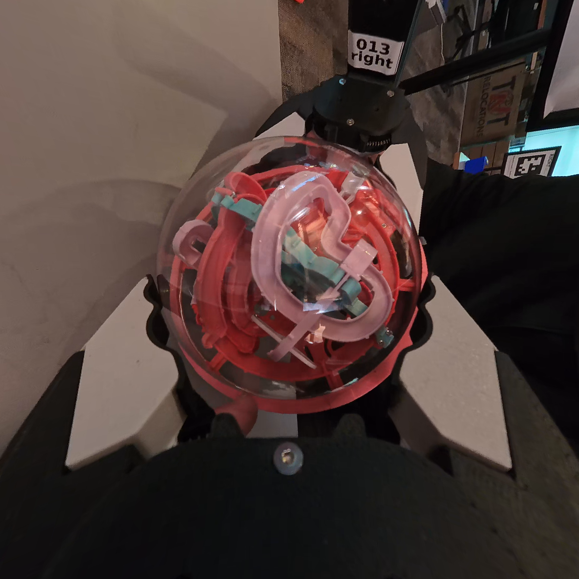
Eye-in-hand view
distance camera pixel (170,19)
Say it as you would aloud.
seventeen centimetres

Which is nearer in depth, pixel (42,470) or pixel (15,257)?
pixel (42,470)

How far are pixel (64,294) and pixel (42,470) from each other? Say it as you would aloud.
fourteen centimetres

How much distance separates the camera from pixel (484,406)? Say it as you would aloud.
six centimetres

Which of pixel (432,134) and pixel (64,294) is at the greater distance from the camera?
pixel (432,134)

